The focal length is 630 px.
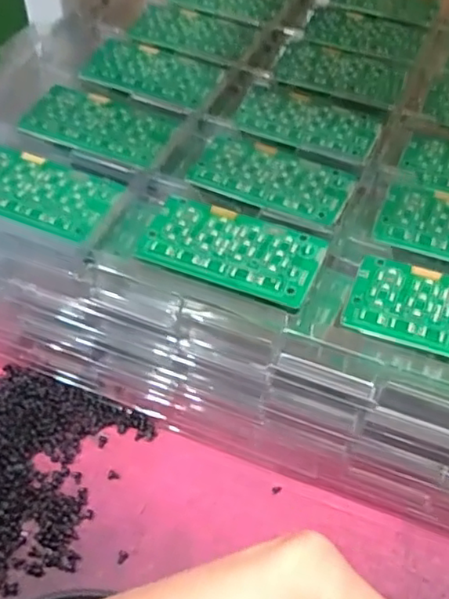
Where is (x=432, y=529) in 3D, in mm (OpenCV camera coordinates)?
(113, 125, 328)

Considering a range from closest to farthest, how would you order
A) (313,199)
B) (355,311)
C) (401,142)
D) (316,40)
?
(355,311)
(313,199)
(401,142)
(316,40)

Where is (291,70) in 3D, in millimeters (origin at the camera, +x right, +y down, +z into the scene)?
(50, -166, 468)

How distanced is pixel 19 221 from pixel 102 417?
12.1 centimetres

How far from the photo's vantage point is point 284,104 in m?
0.432

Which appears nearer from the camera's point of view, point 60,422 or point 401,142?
point 60,422

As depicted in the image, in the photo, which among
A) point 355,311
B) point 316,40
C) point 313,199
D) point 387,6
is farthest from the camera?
point 387,6

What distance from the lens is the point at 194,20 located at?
0.502m

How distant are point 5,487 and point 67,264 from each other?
0.405 feet

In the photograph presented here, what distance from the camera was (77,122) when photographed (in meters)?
0.409

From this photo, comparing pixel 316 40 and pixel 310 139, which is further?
pixel 316 40

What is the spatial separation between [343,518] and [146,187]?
21.7 cm

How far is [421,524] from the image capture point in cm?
33.0

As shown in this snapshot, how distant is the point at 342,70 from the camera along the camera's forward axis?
468 millimetres

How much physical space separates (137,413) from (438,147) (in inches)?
10.00

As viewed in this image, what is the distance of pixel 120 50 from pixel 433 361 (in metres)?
0.316

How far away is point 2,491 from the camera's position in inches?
13.34

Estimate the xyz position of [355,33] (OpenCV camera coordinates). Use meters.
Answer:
(0.105, -0.209, 0.507)

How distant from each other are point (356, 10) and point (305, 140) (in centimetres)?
19.4

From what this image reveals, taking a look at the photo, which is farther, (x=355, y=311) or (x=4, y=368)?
(x=4, y=368)

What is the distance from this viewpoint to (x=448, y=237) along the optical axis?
0.352 m

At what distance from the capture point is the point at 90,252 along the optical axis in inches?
13.24

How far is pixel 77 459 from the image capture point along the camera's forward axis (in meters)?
0.359
